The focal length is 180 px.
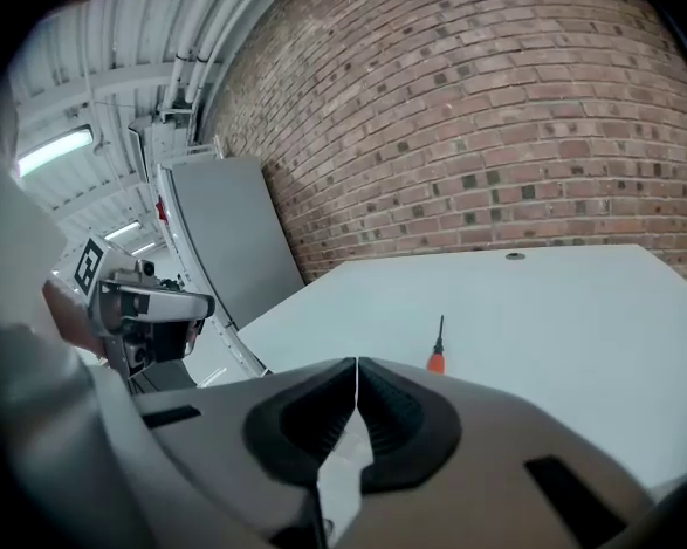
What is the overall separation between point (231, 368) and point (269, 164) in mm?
1601

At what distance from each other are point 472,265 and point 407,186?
1.164 feet

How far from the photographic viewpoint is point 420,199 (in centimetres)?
57.1

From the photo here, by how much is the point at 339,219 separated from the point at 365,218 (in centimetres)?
14.8

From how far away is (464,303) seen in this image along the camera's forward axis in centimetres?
32.5

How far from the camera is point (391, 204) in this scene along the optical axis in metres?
0.649

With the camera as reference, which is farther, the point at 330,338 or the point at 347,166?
the point at 347,166

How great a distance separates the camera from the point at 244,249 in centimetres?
88.9

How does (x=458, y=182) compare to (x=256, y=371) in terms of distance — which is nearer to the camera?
(x=458, y=182)

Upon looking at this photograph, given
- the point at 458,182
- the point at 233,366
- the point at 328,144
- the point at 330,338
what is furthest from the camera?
the point at 233,366

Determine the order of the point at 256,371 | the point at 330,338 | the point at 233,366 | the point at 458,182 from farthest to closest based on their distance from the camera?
the point at 233,366 → the point at 256,371 → the point at 458,182 → the point at 330,338

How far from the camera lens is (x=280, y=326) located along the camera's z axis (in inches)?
20.23

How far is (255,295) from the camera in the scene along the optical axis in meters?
0.936

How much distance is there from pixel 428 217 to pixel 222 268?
0.966m

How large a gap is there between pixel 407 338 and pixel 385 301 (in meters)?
0.157

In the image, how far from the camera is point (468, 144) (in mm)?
393

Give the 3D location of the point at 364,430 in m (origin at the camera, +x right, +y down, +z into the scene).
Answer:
(0.023, 0.195, 0.178)

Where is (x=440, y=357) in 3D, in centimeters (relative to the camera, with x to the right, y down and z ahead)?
(13.6, 11.8, 21.5)

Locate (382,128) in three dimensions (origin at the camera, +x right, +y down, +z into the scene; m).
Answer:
(0.134, -0.537, 0.525)

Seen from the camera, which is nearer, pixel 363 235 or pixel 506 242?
pixel 506 242

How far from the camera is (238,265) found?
0.866 metres

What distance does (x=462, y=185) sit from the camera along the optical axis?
0.463 metres

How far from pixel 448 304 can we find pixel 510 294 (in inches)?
5.53
